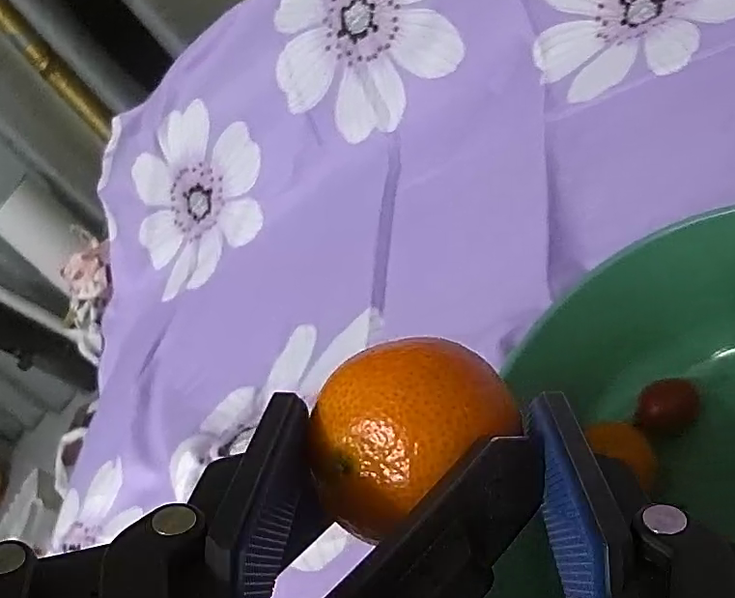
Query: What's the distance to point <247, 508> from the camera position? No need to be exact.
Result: About 9 cm.
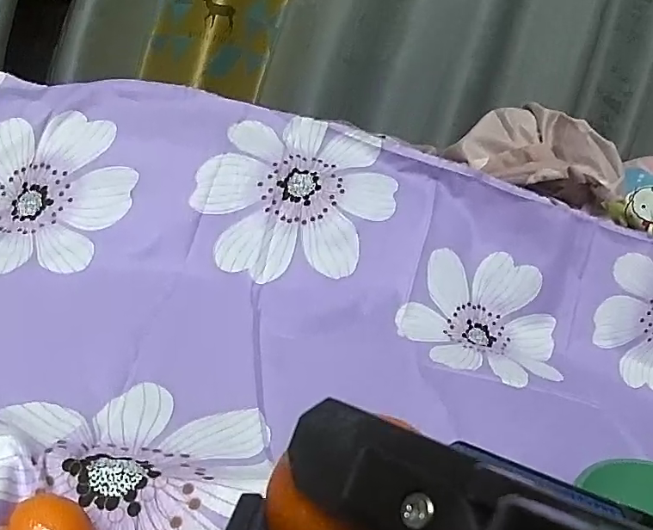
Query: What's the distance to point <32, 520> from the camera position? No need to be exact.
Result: About 18 cm.
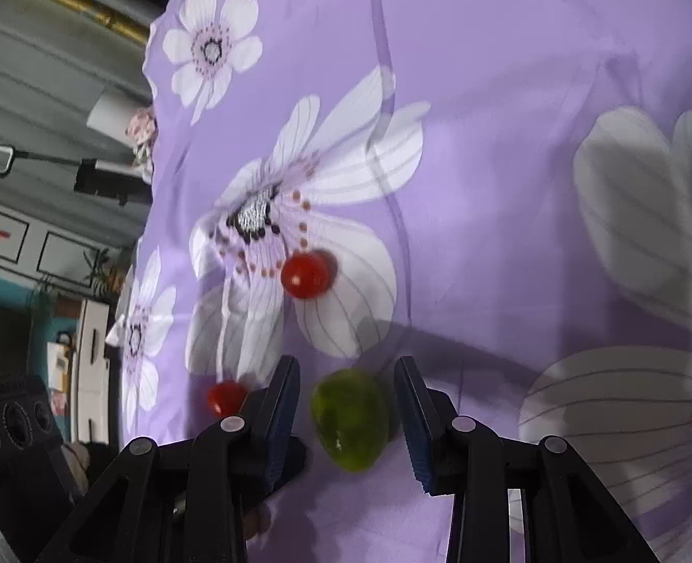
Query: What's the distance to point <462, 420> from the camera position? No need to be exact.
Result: About 8 cm.
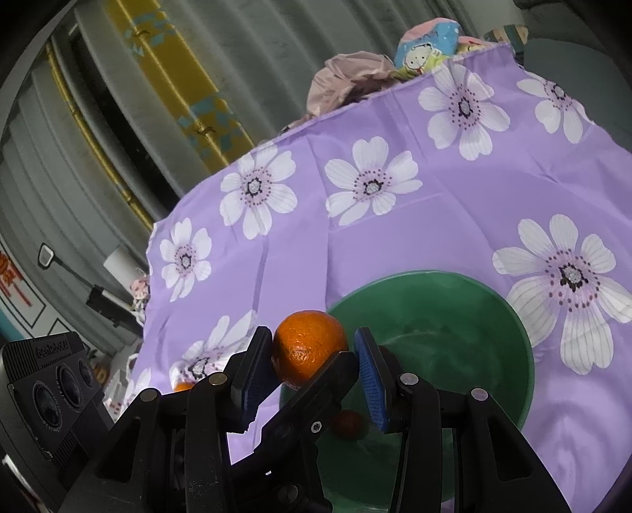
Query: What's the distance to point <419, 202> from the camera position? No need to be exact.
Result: About 41 cm.
